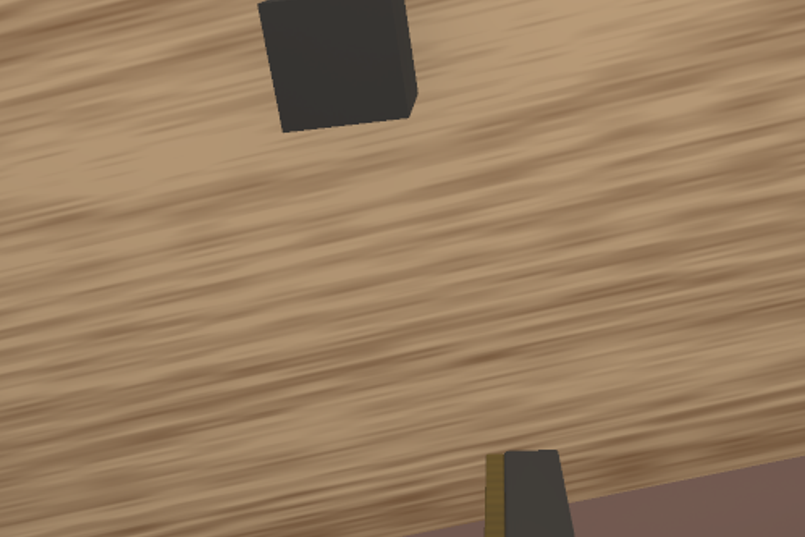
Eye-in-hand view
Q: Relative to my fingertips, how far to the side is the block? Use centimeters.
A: 0.3 centimeters to the right
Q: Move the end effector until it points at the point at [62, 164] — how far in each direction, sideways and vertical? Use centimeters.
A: 7.3 centimeters to the left / 0.9 centimeters up
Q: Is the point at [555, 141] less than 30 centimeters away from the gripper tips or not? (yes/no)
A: yes
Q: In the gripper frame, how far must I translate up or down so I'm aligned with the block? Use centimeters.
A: 4.0 centimeters up
